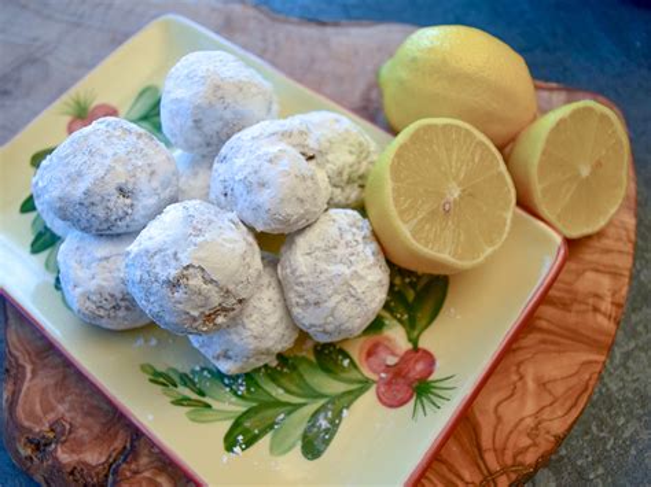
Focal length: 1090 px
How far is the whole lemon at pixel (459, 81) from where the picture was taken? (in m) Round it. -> 0.48 m or so.
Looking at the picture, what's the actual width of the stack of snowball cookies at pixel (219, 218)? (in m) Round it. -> It's about 0.14 m across.
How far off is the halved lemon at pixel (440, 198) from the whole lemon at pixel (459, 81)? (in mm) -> My estimate is 60 mm.
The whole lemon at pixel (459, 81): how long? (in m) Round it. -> About 0.07 m.
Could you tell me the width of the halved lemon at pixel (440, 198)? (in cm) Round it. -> Around 6 cm across.
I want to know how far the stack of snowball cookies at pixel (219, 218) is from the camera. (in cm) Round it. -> Approximately 42 cm.
